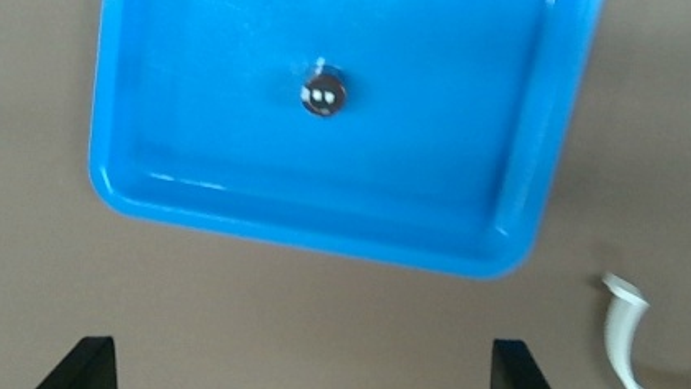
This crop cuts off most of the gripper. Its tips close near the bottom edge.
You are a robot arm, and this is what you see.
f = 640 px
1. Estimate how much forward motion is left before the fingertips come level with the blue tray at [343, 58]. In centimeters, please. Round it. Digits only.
31
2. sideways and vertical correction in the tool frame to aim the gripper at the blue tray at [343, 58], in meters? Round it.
right 0.01; up 0.09
